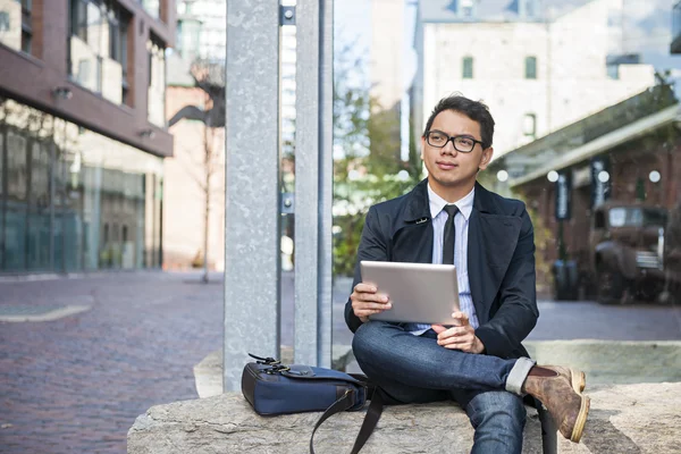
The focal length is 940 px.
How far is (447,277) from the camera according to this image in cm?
294

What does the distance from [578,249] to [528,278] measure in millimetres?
1692

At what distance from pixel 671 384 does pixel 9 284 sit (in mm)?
10425

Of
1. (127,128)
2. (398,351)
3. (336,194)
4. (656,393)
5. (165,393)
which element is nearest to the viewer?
(398,351)

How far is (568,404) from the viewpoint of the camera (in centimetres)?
286

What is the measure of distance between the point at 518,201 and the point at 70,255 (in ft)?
50.5

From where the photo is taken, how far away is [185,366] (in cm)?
908

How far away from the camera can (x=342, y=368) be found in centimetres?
448

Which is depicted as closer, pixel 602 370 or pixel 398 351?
pixel 398 351

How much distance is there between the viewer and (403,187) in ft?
15.7

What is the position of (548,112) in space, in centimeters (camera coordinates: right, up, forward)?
(107, 59, 485)

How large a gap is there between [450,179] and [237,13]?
120 cm

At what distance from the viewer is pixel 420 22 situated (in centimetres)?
479

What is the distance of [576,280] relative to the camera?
496cm

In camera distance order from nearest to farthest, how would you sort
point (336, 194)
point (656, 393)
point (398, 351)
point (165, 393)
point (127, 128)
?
1. point (398, 351)
2. point (656, 393)
3. point (336, 194)
4. point (165, 393)
5. point (127, 128)

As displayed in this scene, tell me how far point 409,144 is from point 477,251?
1535mm

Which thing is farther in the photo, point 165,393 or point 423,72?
point 165,393

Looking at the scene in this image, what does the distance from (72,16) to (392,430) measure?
690 cm

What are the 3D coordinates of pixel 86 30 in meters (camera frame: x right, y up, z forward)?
(-2.60, 2.02, 9.64)

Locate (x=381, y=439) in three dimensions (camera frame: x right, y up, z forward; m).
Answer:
(0.14, -0.72, 3.18)

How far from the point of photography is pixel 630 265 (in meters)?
4.96

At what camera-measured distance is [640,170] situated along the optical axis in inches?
190

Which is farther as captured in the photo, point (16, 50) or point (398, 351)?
point (16, 50)
